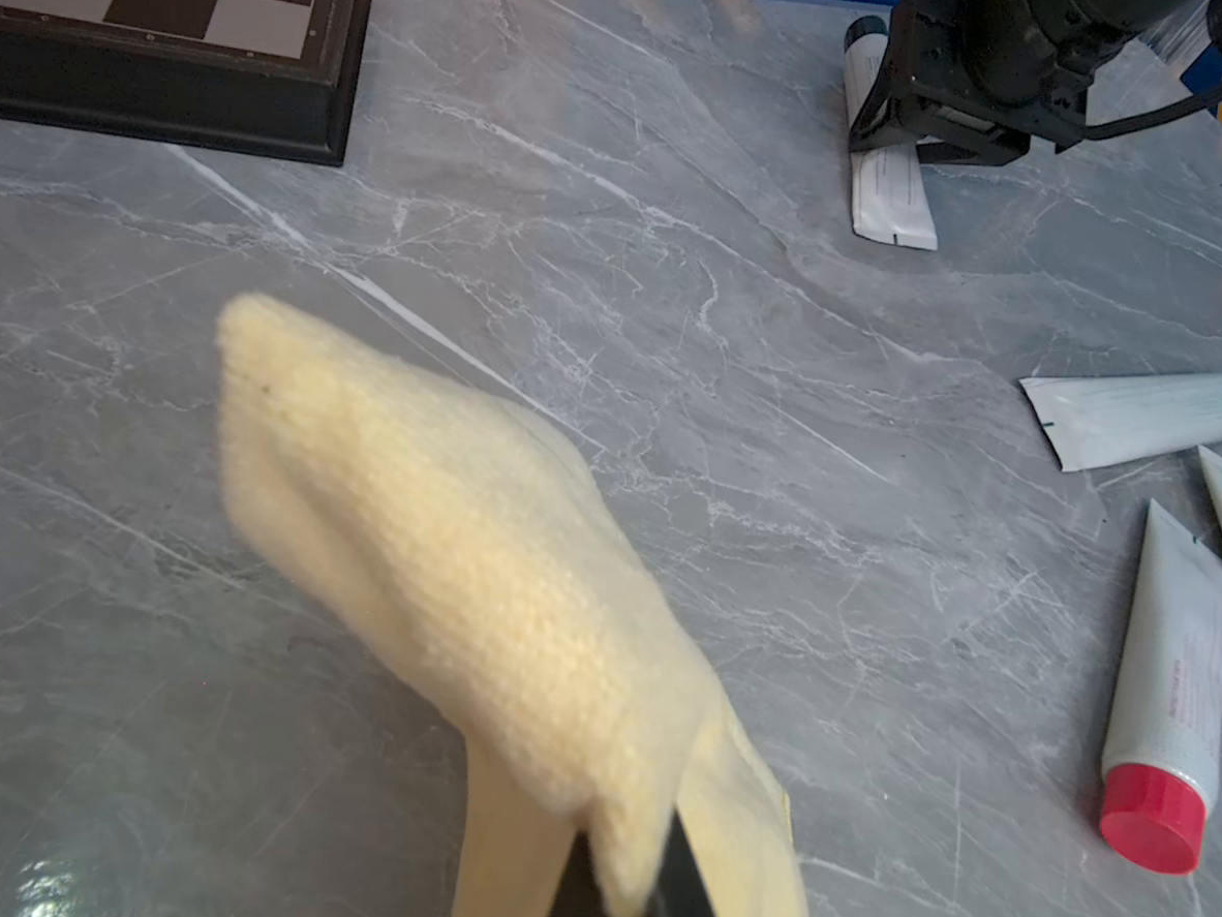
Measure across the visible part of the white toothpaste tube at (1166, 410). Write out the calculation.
True size ≈ 3.7 cm
Edges: (1166, 375), (1168, 452)
Size in pixels = √((1168 − 1166)² + (452 − 375)²) = 77 px
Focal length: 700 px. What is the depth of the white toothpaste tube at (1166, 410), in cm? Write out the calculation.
Depth = focal length × true size ÷ size in pixels = 700 × 3.7 ÷ 77 = 33.6 cm
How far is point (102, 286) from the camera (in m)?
0.255
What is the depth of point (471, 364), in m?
0.279
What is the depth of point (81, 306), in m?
0.250
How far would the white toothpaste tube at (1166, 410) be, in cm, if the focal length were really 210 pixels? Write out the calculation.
Depth = focal length × true size ÷ size in pixels = 210 × 3.7 ÷ 77 = 10.1 cm
